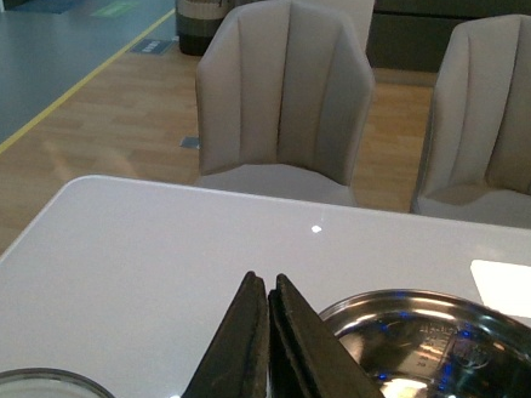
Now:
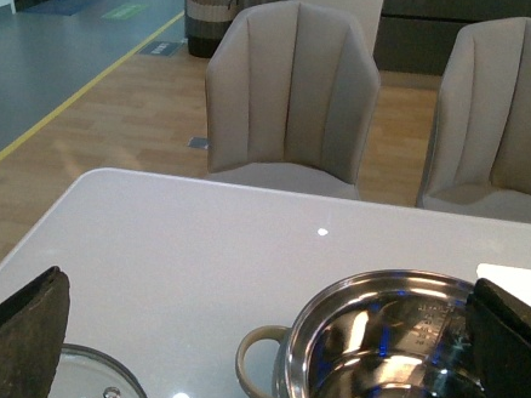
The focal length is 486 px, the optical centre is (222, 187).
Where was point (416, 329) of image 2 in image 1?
[418, 351]
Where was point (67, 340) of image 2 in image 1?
[49, 365]
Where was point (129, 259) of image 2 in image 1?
[116, 272]
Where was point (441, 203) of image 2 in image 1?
[437, 204]
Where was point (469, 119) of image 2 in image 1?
[464, 118]
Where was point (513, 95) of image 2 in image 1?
[508, 93]
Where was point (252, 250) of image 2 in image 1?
[245, 261]
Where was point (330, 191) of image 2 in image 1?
[324, 194]
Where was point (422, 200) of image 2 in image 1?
[417, 202]
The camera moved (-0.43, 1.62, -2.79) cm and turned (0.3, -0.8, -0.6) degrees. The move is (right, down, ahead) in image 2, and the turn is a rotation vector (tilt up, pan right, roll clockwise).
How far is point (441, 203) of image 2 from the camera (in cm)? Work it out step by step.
Match in image 1: (437, 204)
Lens distortion: small
Without the rotation = (437, 204) rotated by (-0.3, 0.8, 0.6) degrees = (445, 209)
Parallax in y = 209 - 203 = 6 px, too small to triangulate
Depth ≈ 135.8 cm
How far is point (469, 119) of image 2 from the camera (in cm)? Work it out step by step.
Match in image 1: (464, 118)
Lens distortion: small
Without the rotation = (464, 118) rotated by (-0.3, 0.8, 0.6) degrees = (473, 123)
Parallax in x = 473 - 469 = 4 px, too small to triangulate
Depth ≈ 131.6 cm
